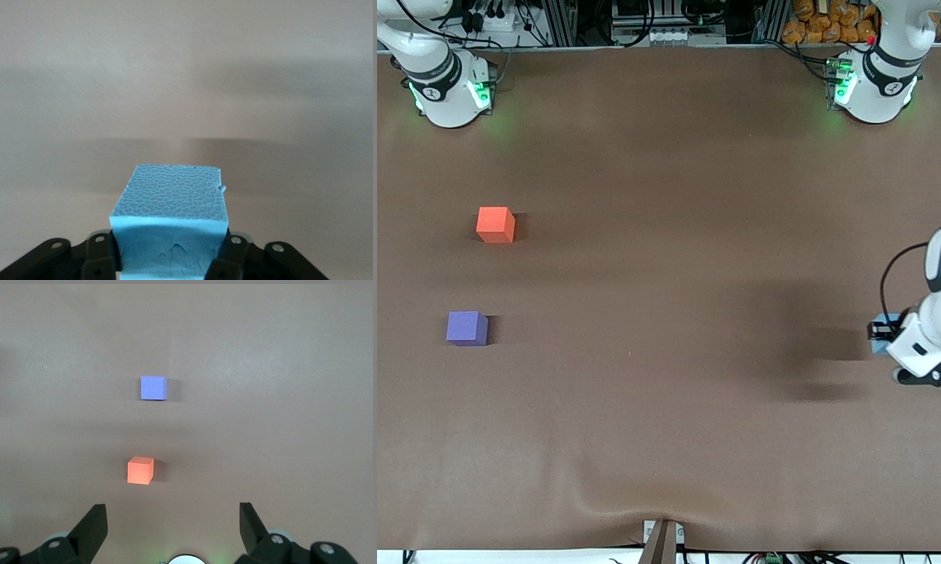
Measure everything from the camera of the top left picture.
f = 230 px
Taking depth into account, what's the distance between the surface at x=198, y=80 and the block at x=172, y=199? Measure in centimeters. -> 14.6 centimeters
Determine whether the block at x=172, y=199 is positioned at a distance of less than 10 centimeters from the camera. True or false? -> false
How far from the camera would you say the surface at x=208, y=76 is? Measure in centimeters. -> 22.9 centimeters
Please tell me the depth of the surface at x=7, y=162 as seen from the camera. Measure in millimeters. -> 272 millimeters
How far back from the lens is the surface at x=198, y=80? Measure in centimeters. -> 23.1 centimeters
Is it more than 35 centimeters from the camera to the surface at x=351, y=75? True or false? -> false
